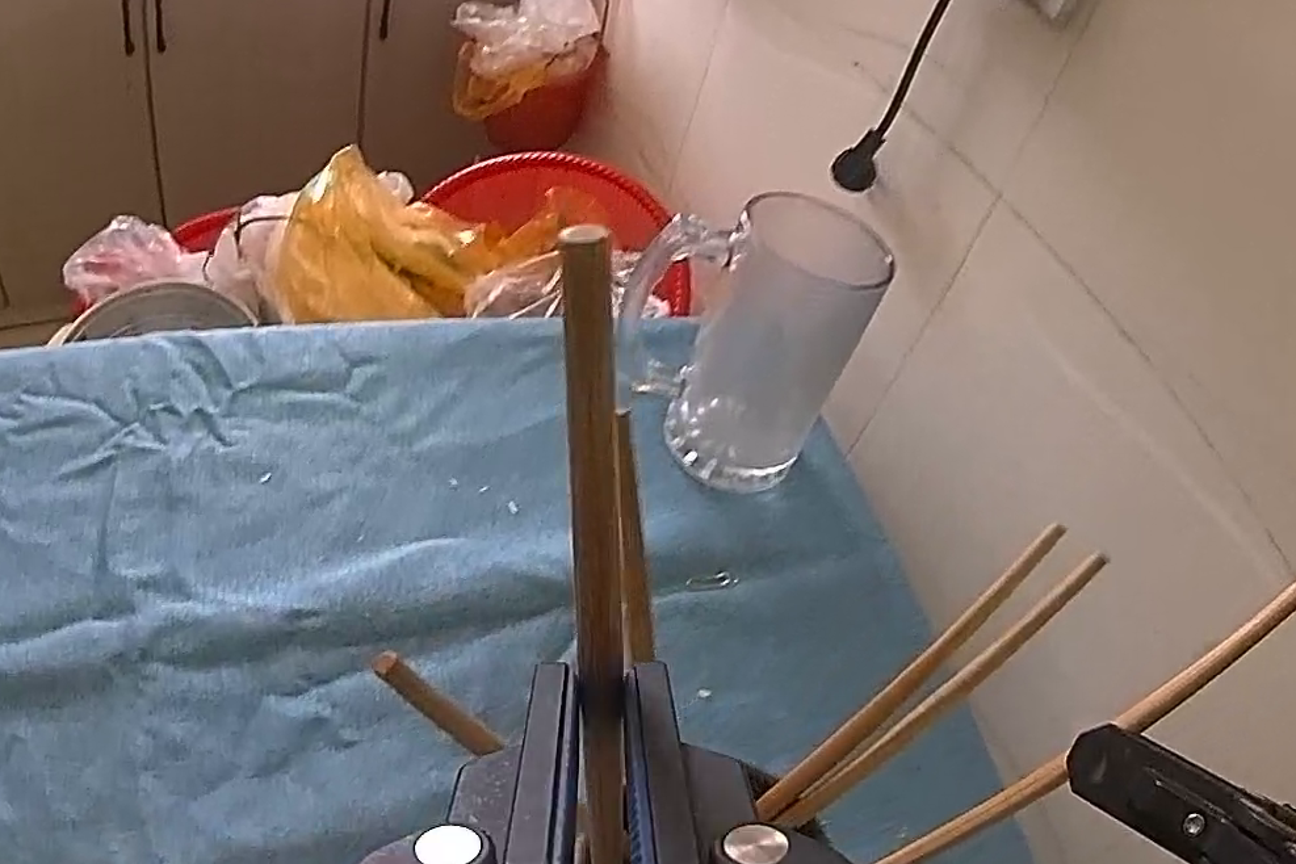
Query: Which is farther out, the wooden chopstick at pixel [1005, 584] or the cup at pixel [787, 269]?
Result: The cup.
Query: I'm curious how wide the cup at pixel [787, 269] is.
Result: Roughly 117 mm.
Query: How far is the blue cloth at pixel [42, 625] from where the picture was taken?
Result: Roughly 305 mm.
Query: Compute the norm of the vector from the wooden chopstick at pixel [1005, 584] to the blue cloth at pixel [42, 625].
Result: Roughly 390 mm.
